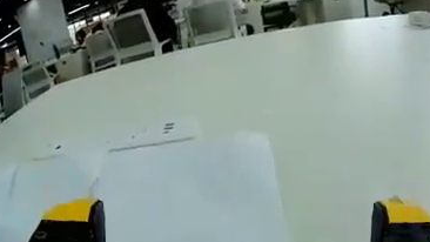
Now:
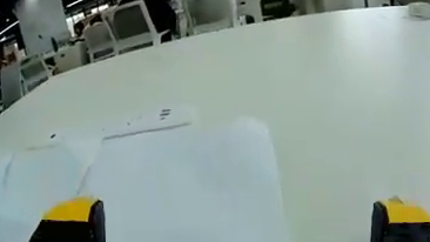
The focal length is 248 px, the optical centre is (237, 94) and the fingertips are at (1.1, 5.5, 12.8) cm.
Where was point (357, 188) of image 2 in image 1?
[356, 196]
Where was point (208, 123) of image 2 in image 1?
[210, 136]
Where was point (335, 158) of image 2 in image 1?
[335, 168]
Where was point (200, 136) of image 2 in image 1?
[202, 149]
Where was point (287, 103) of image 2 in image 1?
[287, 117]
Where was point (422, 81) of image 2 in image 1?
[421, 92]
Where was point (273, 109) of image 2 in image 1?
[273, 123]
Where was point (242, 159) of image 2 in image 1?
[244, 171]
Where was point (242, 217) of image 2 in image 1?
[243, 226]
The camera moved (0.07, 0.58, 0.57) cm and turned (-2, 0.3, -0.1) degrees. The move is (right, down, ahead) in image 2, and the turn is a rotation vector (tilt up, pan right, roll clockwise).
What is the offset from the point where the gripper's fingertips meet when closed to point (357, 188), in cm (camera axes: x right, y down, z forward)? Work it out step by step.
In image 1: (356, 196)
Lens distortion: too large to triangulate
Estimated depth: about 14.4 cm
Right of the camera: about 8.1 cm
Down from the camera: about 6.4 cm
Offset = (right, down, depth) - fingertips = (8.1, 6.4, 14.4) - (1.1, 5.5, 12.8) = (7.0, 0.9, 1.6) cm
Between the fingers? no
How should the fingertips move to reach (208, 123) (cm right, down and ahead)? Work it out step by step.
In image 1: (210, 136)
Lens distortion: small
Corrected for the turn = (210, 136) rotated by (2, -0.3, 0.1) degrees = (209, 127)
Shift in y = 127 - 123 = 4 px, too small to triangulate
Estimated depth: about 26.6 cm
Right of the camera = (x - centre x) * depth / focal length = (208 - 237) * 26.6 / 248 = -3.1 cm
Down from the camera = (y - centre y) * depth / focal length = (123 - 94) * 26.6 / 248 = 3.1 cm
Offset = (right, down, depth) - fingertips = (-3.1, 3.1, 26.6) - (1.1, 5.5, 12.8) = (-4.2, -2.4, 13.8) cm
Between the fingers? no
